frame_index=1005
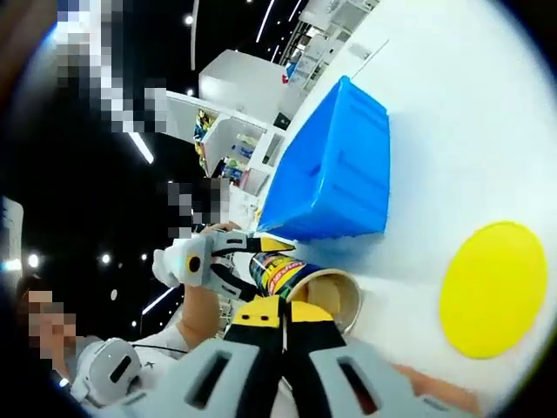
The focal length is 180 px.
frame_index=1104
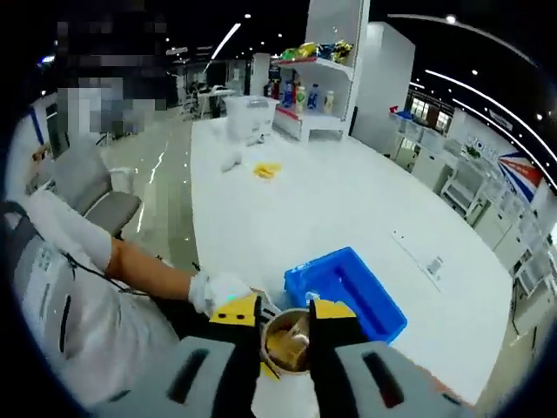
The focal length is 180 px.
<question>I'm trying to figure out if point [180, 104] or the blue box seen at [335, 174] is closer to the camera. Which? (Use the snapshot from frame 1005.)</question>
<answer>The nearer one is the blue box seen at [335, 174].</answer>
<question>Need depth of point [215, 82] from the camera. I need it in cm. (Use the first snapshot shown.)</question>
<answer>It's about 234.9 cm away.</answer>
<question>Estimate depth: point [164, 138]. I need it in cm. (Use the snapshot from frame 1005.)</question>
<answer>Somewhere near 269.1 cm.</answer>
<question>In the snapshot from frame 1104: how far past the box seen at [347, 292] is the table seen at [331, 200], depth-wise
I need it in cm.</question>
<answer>Depth difference is 26.9 cm.</answer>
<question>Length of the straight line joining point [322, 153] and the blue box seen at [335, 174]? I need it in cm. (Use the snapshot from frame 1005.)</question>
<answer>Around 19.6 cm, point to point.</answer>
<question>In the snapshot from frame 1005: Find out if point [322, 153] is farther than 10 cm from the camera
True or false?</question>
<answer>True.</answer>
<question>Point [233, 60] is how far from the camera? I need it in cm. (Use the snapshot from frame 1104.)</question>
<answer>438.5 cm, roughly.</answer>
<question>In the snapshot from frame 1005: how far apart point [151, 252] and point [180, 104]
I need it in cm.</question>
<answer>The distance is about 400.9 cm.</answer>
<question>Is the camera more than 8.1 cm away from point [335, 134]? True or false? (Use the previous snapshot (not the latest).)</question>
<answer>True.</answer>
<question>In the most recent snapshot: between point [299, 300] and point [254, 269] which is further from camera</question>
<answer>Point [254, 269] is the more distant one.</answer>
